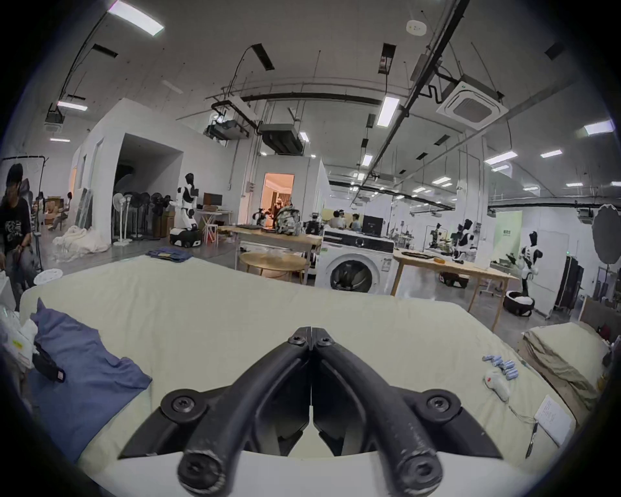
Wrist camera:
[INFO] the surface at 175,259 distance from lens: 0.9 m
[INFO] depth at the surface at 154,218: 3.5 m
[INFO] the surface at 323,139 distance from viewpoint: 8.3 m
